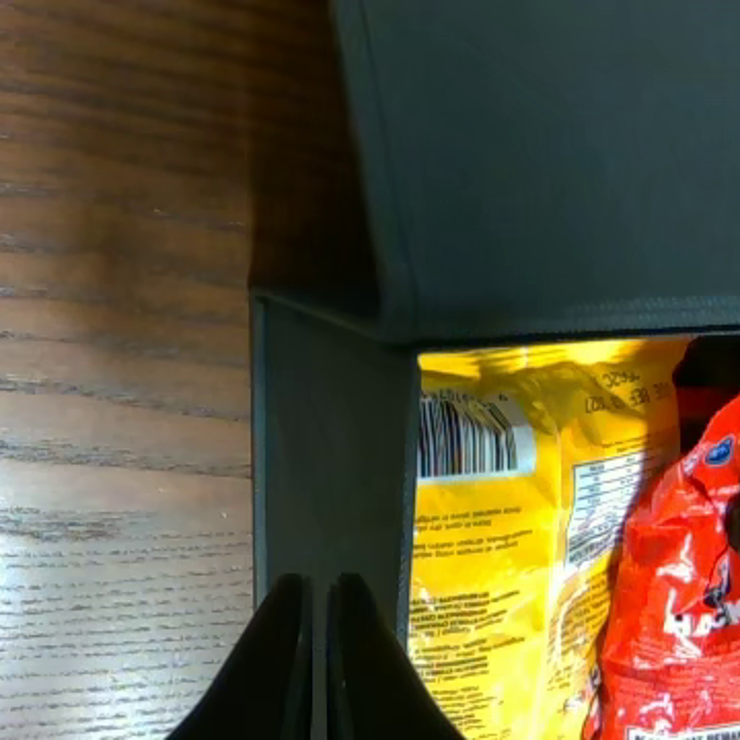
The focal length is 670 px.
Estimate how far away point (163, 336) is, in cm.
16.1
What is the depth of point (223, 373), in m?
0.168
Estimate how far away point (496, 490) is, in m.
0.146
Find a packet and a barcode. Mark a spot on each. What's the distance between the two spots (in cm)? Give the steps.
Packet: at (549, 424), depth: about 15.2 cm
Barcode: at (477, 438), depth: about 14.5 cm
Offset in the image plane: about 1.8 cm
Depth offset = 15.2 - 14.5 = 0.7 cm
Total distance = sqrt(offset in the image plane^2 + depth offset^2) = sqrt(1.8^2 + 0.7^2) = 1.9 cm
